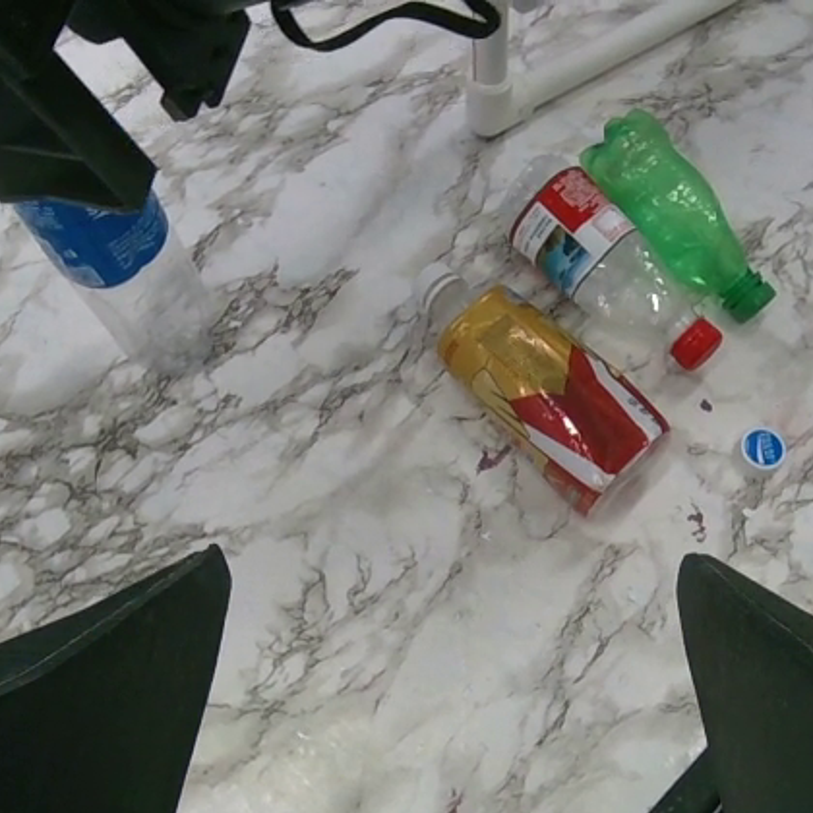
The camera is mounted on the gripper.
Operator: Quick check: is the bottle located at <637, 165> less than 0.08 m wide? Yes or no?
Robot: Yes
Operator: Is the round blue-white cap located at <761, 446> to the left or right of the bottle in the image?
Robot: right
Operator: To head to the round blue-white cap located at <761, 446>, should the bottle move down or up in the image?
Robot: down
